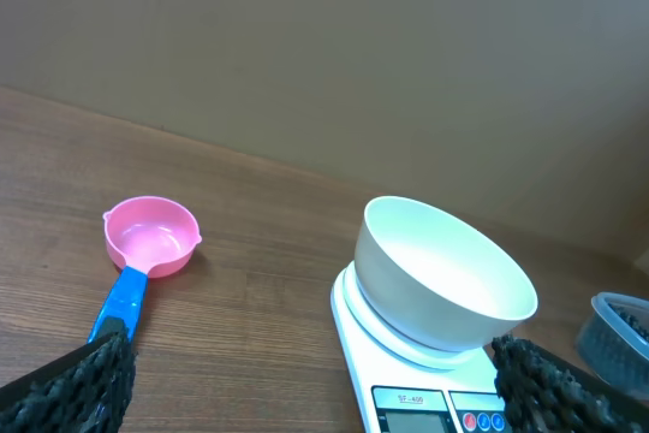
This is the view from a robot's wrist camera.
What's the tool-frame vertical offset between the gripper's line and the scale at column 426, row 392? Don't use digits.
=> Seven inches down.
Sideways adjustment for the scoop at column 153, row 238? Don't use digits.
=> Six inches left.
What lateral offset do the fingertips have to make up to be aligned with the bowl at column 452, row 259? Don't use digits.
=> Five inches right.
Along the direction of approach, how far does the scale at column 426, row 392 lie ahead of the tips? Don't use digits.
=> Six inches.
